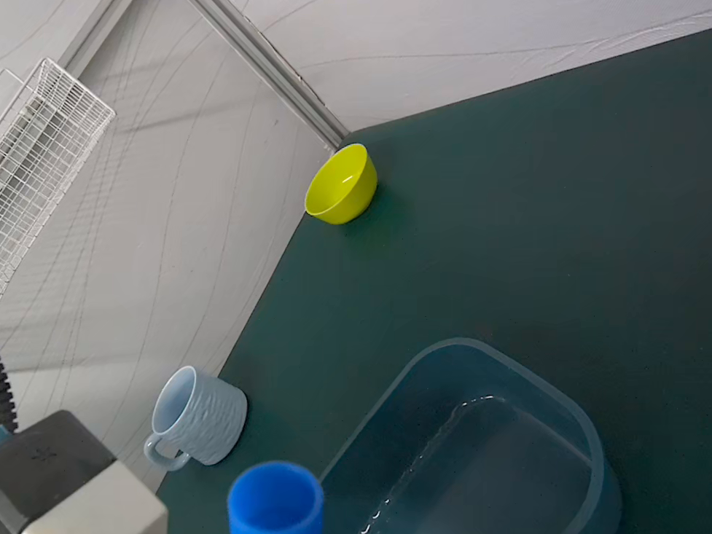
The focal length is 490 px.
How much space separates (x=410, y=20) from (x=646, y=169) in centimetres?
32.7

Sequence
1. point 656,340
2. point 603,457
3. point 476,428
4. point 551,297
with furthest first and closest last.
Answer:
1. point 551,297
2. point 476,428
3. point 656,340
4. point 603,457

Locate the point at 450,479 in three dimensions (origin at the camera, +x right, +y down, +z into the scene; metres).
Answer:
(0.071, 0.157, 0.396)

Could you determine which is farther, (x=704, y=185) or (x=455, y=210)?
(x=455, y=210)

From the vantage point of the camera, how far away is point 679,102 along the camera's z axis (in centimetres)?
47.8

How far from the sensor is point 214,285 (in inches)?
29.41

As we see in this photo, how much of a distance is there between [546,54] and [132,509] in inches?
24.68

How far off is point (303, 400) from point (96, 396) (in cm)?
31.4

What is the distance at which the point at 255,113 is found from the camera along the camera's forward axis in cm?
79.1

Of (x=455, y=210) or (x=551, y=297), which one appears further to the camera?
(x=455, y=210)

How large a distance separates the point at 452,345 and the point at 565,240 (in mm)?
149

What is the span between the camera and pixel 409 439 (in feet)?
1.361

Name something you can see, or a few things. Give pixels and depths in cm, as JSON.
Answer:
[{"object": "blue cap", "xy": [275, 518], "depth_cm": 7.7}, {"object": "blue tray", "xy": [603, 480], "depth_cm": 27.9}]

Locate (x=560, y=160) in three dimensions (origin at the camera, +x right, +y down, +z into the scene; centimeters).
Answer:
(19.0, -9.3, 52.7)

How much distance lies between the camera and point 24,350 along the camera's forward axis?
0.580m

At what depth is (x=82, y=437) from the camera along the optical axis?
0.418 feet

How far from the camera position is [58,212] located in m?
0.607

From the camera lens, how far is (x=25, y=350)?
1.905 feet
